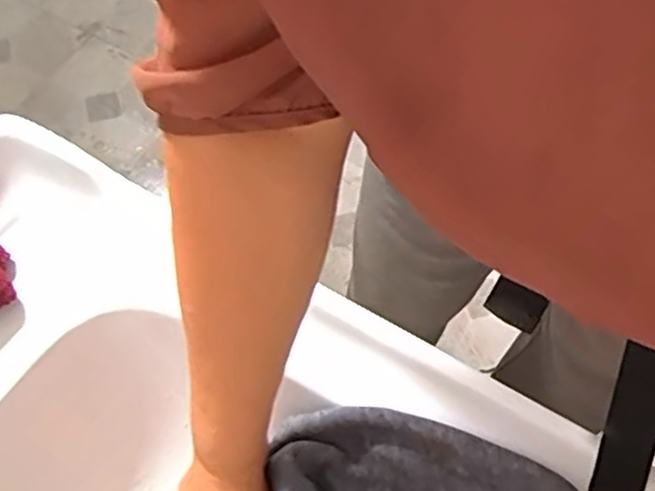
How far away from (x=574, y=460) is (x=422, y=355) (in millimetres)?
120

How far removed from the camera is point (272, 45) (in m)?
0.27

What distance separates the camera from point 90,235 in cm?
53.9

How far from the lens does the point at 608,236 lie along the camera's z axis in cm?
26.0

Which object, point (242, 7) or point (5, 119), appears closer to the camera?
point (242, 7)

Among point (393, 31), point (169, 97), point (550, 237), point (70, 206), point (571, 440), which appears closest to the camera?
point (393, 31)

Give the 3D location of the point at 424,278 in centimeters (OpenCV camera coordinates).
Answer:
(9.8, 3.4, 69.9)

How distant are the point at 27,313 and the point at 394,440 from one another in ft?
0.91

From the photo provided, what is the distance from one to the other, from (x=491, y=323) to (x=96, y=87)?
980 mm

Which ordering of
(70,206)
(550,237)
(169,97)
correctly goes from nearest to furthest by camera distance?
(550,237) → (169,97) → (70,206)

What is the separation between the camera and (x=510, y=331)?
1.30 metres

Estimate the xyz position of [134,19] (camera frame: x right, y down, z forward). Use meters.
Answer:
(-0.443, -0.521, 1.677)

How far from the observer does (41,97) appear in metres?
1.54

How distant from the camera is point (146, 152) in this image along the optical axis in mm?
1530

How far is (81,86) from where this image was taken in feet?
5.12

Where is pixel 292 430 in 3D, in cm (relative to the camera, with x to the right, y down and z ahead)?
(-2.3, 12.6, 47.3)

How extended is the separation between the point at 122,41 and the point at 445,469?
1426 millimetres

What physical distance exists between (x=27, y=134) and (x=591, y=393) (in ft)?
2.17

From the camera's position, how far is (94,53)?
160.7 cm

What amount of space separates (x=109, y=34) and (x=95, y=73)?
11.6cm

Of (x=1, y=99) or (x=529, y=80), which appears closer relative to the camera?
(x=529, y=80)

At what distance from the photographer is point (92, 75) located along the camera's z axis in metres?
1.58

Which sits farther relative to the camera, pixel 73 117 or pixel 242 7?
pixel 73 117
